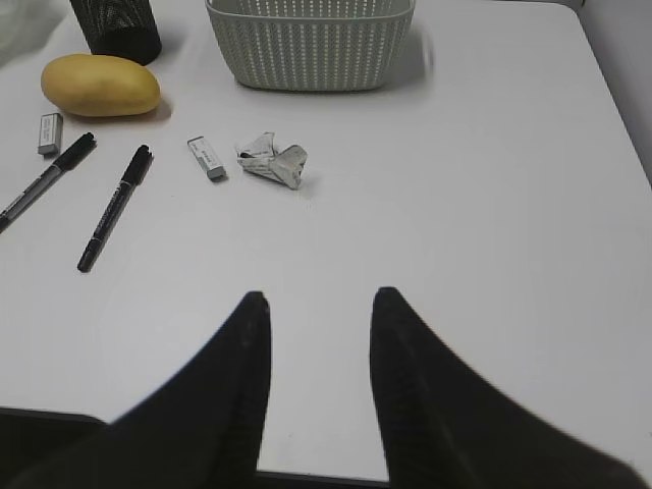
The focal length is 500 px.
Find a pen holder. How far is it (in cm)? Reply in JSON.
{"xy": [118, 28], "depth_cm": 53.7}
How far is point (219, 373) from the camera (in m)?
0.082
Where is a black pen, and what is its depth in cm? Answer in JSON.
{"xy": [137, 168], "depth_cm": 45.7}
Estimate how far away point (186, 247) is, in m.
0.413
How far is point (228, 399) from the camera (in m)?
0.075
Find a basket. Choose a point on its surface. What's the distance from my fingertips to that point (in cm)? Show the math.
Where the fingertips would meet: at (323, 330), depth ~ 12.1 cm
Basket: at (279, 45), depth ~ 48.3 cm
Ahead = object depth - fingertip depth = 48.3 - 12.1 = 36.2 cm
Right of the fingertips ~ -4.5 cm
Down from the fingertips ~ -19.9 cm
Straight-line distance = sqrt(ahead**2 + right**2 + down**2) = sqrt(36.2**2 + (-4.5)**2 + (-19.9)**2) = 41.6 cm
